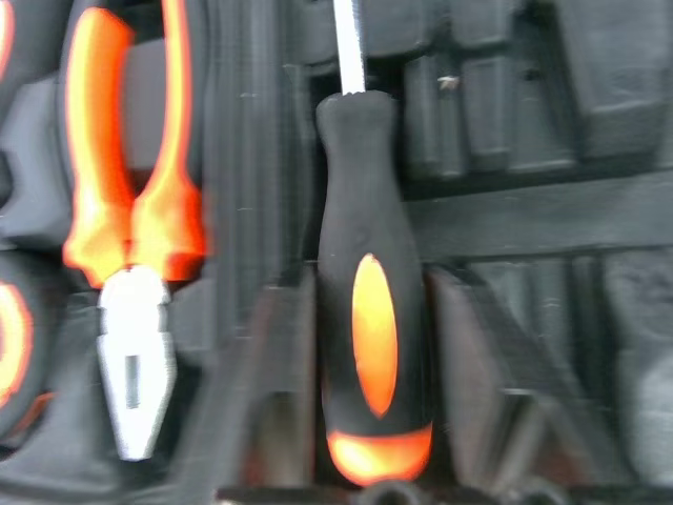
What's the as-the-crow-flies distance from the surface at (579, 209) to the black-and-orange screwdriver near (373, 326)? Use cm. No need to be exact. 6 centimeters.
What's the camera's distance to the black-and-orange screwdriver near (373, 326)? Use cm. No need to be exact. 8 centimeters.
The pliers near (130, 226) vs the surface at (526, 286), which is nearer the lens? The surface at (526, 286).
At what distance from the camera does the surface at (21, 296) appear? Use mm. 123 millimeters.
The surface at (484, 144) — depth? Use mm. 97 millimeters.
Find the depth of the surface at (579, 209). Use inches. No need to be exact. 4 inches.
